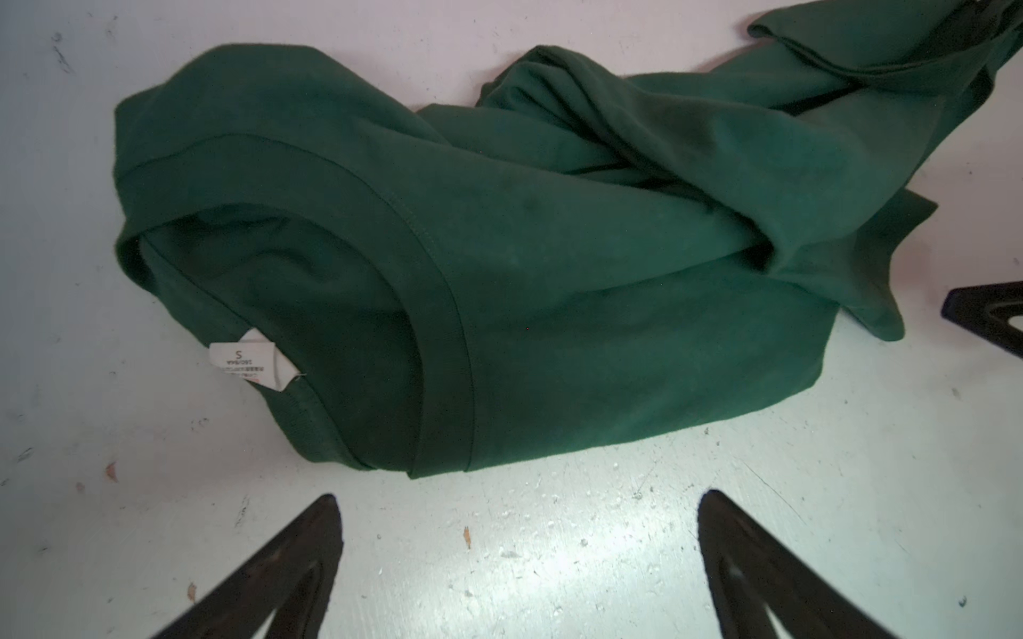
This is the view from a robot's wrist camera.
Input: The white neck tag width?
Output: 0.7 inches
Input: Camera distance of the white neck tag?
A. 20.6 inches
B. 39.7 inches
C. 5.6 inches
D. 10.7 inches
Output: C
